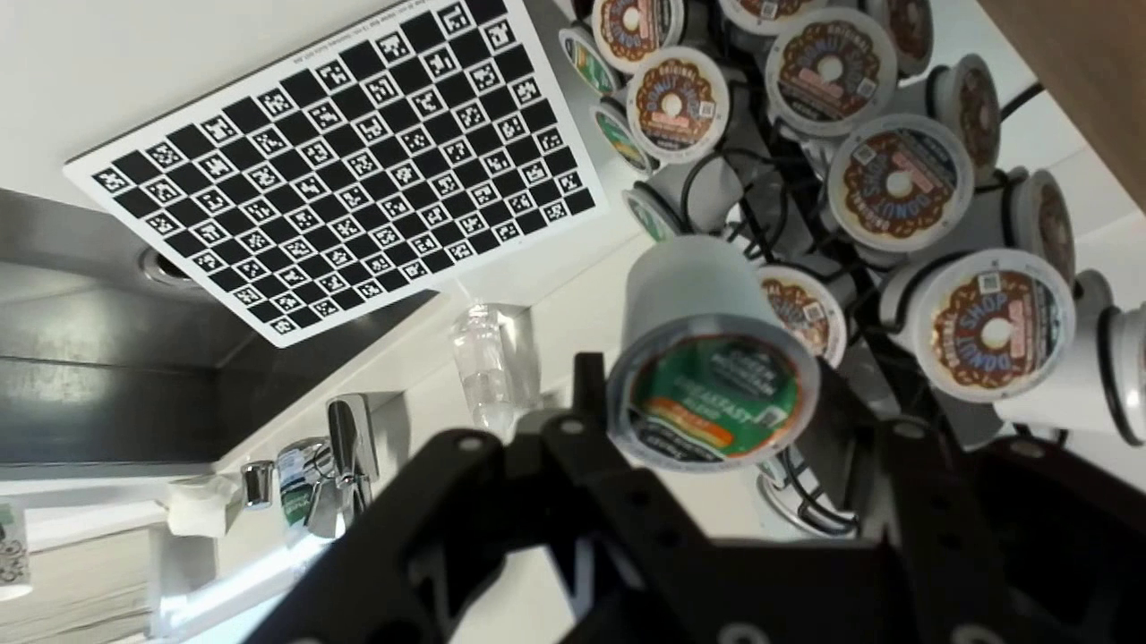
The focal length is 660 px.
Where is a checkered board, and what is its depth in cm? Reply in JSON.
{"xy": [348, 180], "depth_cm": 43.8}
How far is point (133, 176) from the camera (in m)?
0.407
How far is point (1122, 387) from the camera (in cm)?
21.0
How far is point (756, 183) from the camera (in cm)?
33.8
